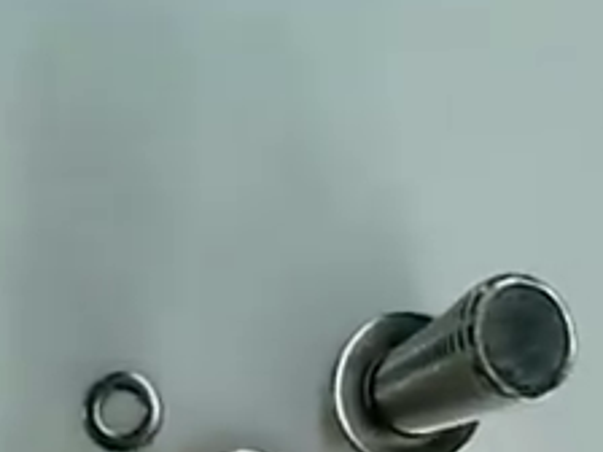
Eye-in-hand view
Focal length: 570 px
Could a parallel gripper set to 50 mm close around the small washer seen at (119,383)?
Yes
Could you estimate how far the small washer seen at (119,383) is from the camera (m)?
Looks like 0.13 m.
